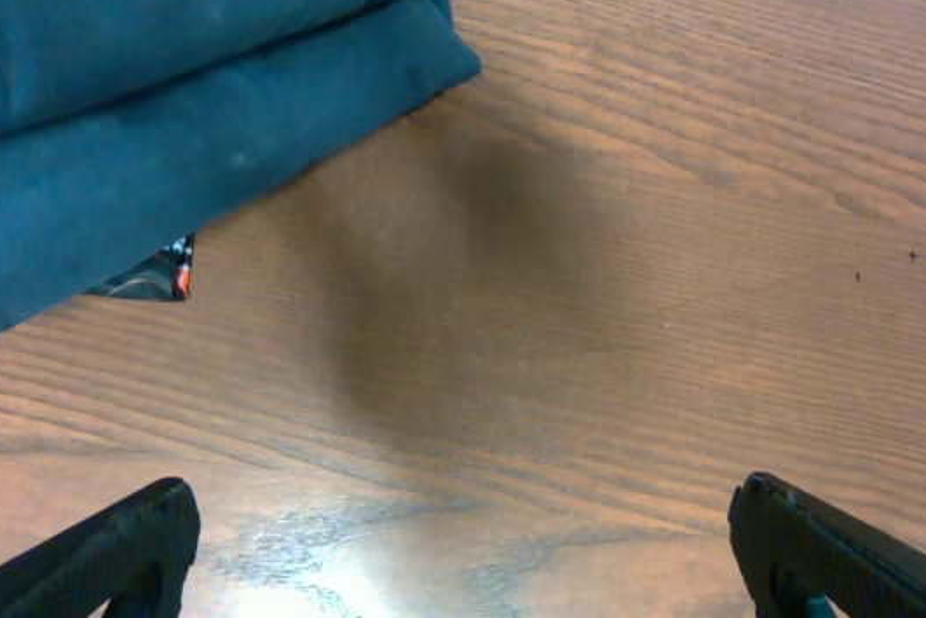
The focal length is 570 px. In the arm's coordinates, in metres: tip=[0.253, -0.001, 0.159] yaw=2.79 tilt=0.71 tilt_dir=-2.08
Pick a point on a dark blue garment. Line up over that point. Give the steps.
Dark blue garment: pixel (40, 206)
Spot straight below the gripper: (414, 468)
Error right in the picture: about -0.132 m
Error up in the picture: about 0.086 m
Picture right, in the arm's axes = (cos(yaw), sin(yaw)) = (cos(2.79), sin(2.79)) = (-0.939, 0.344)
Picture up, in the arm's axes = (-sin(yaw), cos(yaw)) = (-0.344, -0.939)
Move = error right * picture right + error up * picture up = -0.132 * (-0.939, 0.344) + 0.086 * (-0.344, -0.939) = (0.094, -0.126) m
Target = tip + move = (0.253, -0.001) + (0.094, -0.126) = (0.347, -0.127) m
Distance to move = sqrt(0.094^2 + (-0.126)^2) = 0.157 m
Already lined up (within 0.02 m)? 0.157 >= 0.02, so no
